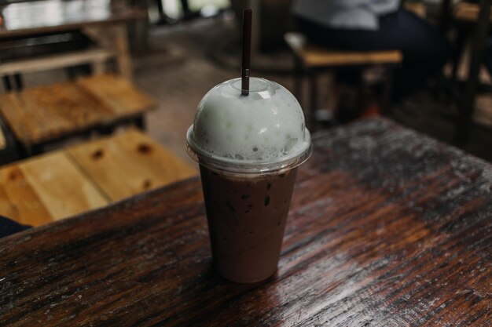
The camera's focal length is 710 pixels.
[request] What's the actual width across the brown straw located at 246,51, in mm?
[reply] About 6 millimetres, judging by the image.
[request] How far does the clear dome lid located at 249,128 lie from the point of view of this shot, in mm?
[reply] It's roughly 548 millimetres from the lens.
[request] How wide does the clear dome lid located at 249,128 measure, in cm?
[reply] Best guess: 9.3 centimetres.
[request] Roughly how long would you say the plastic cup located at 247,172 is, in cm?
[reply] Probably 16.3 centimetres.
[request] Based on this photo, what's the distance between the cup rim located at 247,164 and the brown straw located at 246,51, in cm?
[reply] Just about 8.8 centimetres.
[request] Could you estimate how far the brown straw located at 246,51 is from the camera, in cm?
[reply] It's about 55.4 centimetres away.
